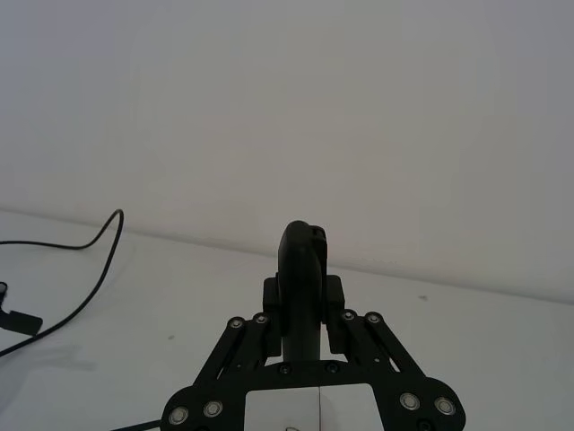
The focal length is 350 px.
Find the distance between pixel <91, 338> and the camera. Reply in plain English. Answer: Depth: 34.6 centimeters.
So how far away from us is pixel <382, 337> in this picture? Reply in plain English. Answer: Approximately 13.5 centimeters.
Estimate how far from the lens pixel <445, 286> is. Reply in plain English. Answer: Depth: 43.7 centimeters.
Farther one, pixel <123, 74> or pixel <479, 391>? Reply in plain English. Answer: It would be pixel <123, 74>.
Pixel <91, 338> from pixel <382, 337>, distance? Reply in plain English. Answer: Estimated: 32.2 centimeters.
